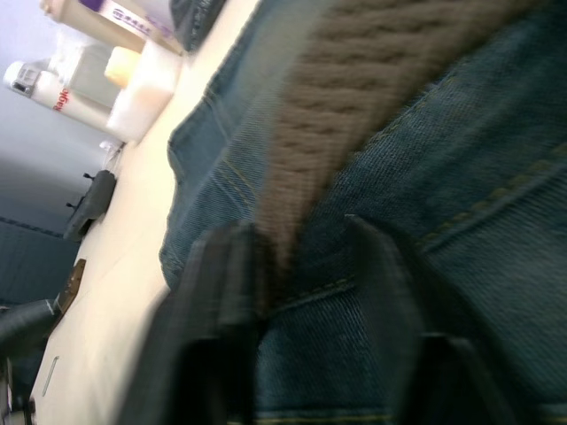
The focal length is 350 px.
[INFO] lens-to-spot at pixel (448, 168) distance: 3.4 inches
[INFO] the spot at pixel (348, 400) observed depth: 3.3 inches
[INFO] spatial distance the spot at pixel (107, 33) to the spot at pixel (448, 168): 23.6 inches
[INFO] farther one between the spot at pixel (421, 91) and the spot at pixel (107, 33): the spot at pixel (107, 33)
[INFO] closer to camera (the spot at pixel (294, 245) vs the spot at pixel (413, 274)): the spot at pixel (413, 274)
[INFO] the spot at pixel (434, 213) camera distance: 3.5 inches
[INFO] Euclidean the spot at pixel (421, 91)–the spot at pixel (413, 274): 1.9 inches
